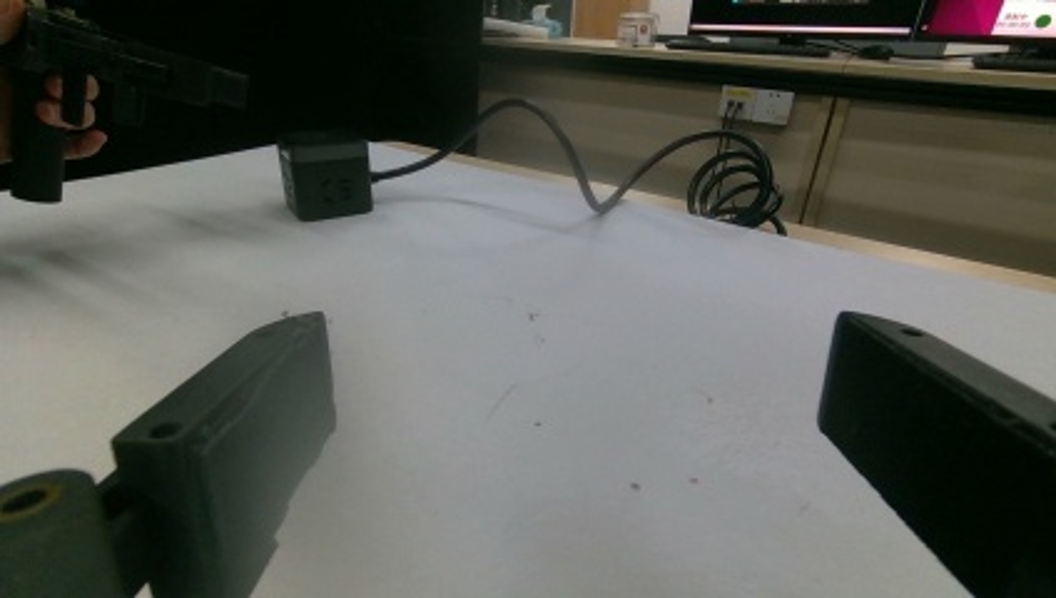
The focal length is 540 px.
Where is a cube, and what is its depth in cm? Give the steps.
Location: (325, 178)
Endpoints: (283, 178), (370, 172)
Span in the image = √((370 - 283)² + (178 - 172)²) = 87 px
Physical span ≈ 6.3 cm
Distance from the camera = focal length · physical span / span in the image = 540 · 6.3 / 87 = 39.1 cm
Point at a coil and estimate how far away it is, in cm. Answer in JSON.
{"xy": [738, 180], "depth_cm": 49.3}
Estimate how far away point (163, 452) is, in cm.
5.6
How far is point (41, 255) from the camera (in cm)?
34.2
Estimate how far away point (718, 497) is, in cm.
18.8
